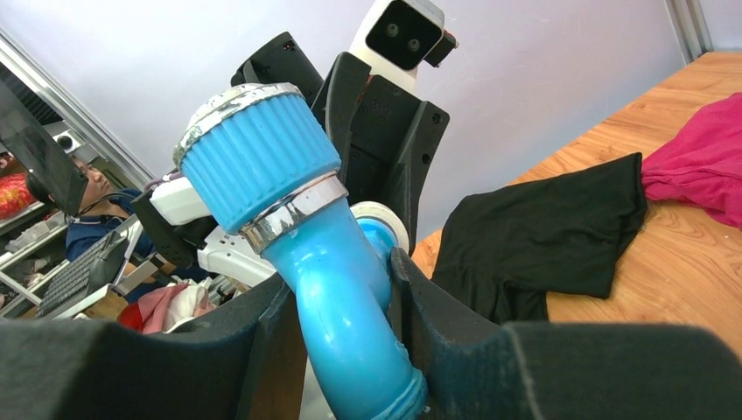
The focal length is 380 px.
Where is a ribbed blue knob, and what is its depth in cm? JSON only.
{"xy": [254, 150], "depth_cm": 8.9}
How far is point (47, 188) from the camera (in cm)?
75.7
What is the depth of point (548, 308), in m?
0.48
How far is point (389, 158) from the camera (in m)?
0.26
